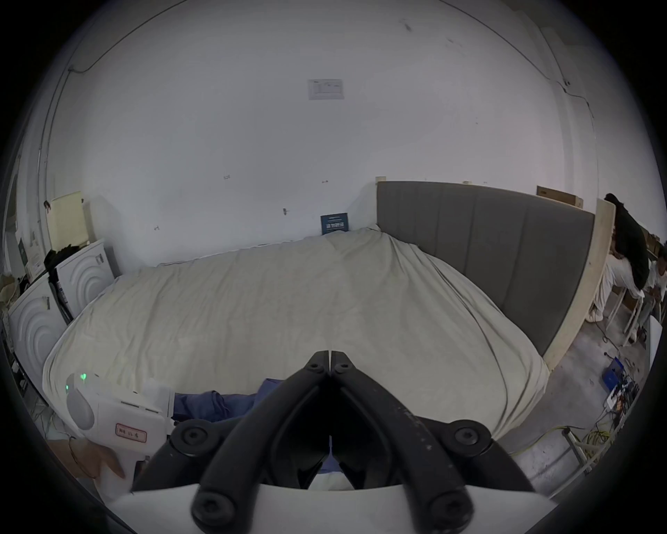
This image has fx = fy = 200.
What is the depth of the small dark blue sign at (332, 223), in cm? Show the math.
Actual size ≈ 17.5 cm
Edge pixels: (321, 225), (347, 222)
Apparent size = √((347 − 321)² + (225 − 222)²) = 26 px
Depth = focal length × actual size ÷ apparent size = 200 × 17.5 ÷ 26 = 134.6 cm
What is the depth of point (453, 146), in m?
1.162
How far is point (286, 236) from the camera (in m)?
1.232
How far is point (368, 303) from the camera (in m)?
0.508
